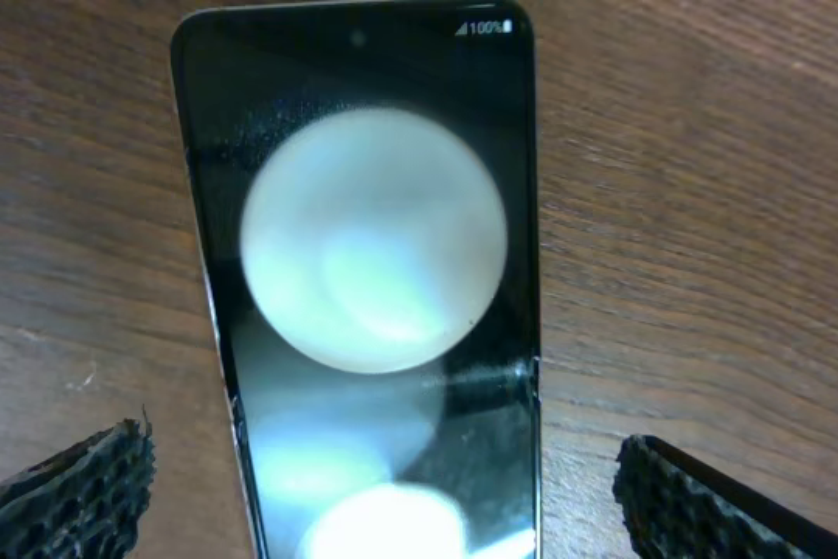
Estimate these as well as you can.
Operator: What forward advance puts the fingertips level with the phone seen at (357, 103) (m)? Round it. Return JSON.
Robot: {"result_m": 0.04}
